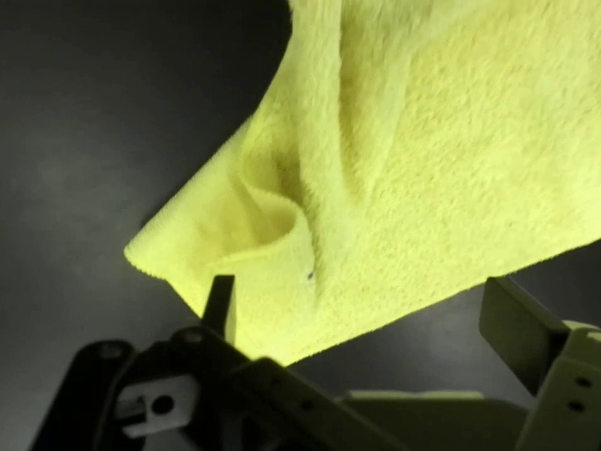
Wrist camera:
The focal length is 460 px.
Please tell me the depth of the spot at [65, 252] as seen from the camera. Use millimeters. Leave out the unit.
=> 258
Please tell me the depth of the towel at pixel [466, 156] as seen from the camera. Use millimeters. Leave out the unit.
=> 233
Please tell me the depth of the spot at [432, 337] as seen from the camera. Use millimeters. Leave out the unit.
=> 290
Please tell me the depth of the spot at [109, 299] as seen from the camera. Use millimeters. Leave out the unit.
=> 274
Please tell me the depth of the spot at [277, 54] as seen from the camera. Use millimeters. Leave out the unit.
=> 210
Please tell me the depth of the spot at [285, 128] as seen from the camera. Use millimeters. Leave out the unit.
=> 219
